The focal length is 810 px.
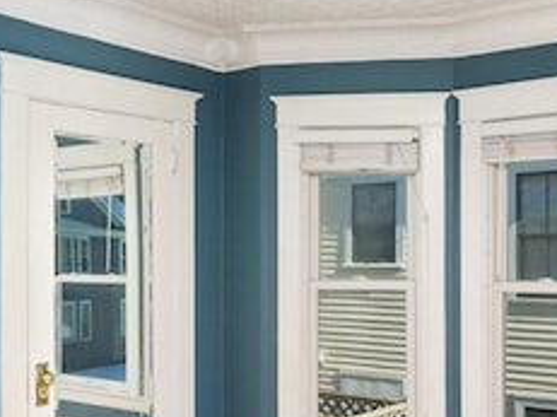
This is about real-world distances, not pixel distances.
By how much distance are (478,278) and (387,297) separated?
0.52 m

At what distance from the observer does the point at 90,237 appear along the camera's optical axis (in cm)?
384

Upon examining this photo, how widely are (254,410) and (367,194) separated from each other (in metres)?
1.28

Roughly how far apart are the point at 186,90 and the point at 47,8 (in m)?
0.82

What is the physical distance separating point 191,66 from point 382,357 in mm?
1796

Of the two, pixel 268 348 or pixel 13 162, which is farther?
pixel 268 348

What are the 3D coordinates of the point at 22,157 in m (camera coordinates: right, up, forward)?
(-1.04, 0.20, 3.58)

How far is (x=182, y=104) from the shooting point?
13.9ft

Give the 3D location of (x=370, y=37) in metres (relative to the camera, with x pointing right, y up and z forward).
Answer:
(0.47, 0.85, 4.08)

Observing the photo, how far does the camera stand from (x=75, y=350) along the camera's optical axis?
374cm

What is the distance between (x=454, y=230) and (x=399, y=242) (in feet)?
1.06

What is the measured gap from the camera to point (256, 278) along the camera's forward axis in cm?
426

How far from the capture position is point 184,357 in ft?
13.7

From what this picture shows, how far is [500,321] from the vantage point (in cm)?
383

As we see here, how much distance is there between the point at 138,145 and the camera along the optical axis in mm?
4053

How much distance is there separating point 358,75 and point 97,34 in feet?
4.05

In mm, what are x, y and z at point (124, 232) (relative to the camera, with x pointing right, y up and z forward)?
(-709, -123, 3977)

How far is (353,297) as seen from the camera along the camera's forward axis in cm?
421

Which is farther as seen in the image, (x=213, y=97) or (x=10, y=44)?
(x=213, y=97)

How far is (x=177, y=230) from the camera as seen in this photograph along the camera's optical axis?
4.18m
